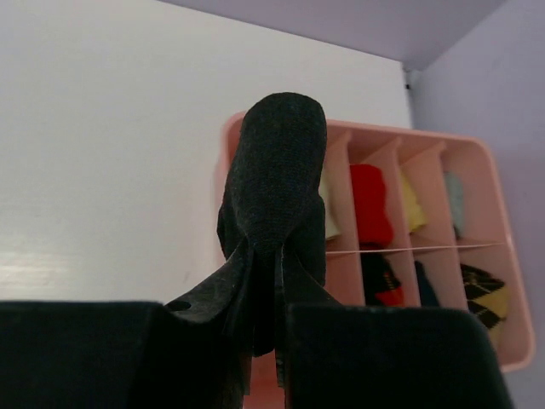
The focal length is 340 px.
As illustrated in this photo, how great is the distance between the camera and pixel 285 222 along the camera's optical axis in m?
0.126

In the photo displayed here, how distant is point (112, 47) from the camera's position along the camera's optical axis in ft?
1.091

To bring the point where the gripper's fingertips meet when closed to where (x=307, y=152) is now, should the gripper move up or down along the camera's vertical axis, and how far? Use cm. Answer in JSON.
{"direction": "up", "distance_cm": 3.9}

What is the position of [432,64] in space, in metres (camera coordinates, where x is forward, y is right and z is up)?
(0.479, 0.220, 0.200)

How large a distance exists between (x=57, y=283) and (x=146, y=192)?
10.3cm

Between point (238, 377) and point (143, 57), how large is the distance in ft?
1.167

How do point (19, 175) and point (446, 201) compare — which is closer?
point (19, 175)

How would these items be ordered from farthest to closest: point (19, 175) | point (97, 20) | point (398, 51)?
point (398, 51)
point (97, 20)
point (19, 175)

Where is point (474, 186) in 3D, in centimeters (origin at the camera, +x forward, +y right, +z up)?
(39.0, 22.9, 1.9)

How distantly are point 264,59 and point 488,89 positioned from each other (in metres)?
0.278

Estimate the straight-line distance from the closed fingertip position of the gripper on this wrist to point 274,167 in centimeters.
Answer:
3.7

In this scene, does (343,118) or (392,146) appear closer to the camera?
(392,146)

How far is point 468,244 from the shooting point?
1.229ft

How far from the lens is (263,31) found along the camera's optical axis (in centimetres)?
40.2

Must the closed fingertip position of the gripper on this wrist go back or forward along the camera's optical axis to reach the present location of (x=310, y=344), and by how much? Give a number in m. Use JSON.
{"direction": "back", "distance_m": 0.118}

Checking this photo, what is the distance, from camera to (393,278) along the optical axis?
0.322 meters

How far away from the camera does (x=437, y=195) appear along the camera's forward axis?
0.374 m

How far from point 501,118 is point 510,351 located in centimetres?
25.9

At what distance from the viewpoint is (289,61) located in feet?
1.326

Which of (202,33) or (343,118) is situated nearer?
(202,33)

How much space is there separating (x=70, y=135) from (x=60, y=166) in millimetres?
31

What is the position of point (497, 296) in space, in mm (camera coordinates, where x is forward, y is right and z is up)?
(346, 228, -98)

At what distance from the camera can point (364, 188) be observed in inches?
13.52

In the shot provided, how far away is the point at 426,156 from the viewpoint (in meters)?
0.376

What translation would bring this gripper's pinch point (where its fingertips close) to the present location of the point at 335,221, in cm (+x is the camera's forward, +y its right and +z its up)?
(17.5, 5.9, 0.0)

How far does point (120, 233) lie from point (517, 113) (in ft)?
1.435

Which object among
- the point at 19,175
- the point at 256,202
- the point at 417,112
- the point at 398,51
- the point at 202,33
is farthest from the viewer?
the point at 417,112
